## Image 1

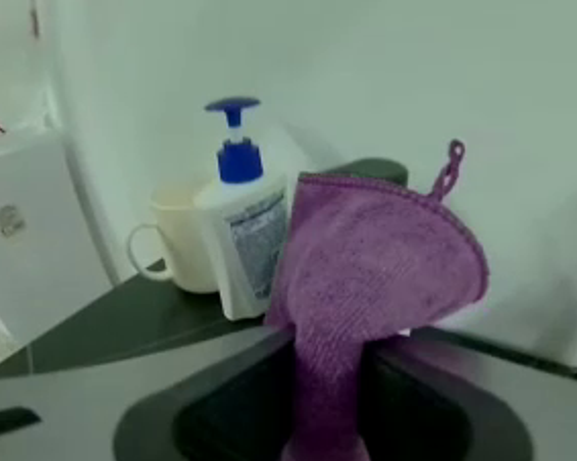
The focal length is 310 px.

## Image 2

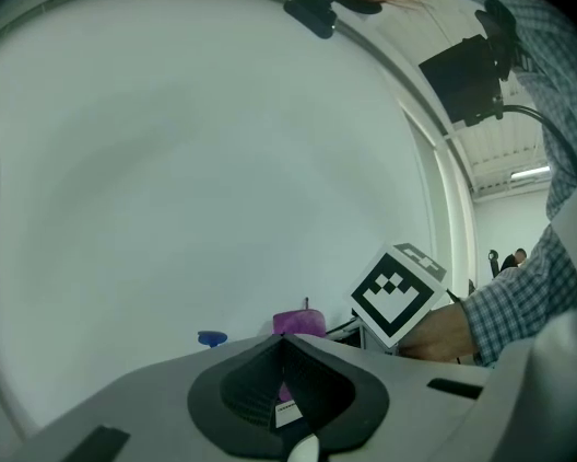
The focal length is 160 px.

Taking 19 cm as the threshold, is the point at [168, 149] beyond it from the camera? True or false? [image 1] True
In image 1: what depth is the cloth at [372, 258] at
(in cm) 9.6
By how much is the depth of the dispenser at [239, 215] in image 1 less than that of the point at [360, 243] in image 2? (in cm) 18.2
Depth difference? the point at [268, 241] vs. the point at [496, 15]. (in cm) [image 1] 12.1
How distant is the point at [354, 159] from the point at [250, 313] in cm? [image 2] 46.6
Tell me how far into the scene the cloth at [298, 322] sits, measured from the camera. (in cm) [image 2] 23.7
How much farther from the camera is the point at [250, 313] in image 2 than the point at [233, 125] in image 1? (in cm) 4.5
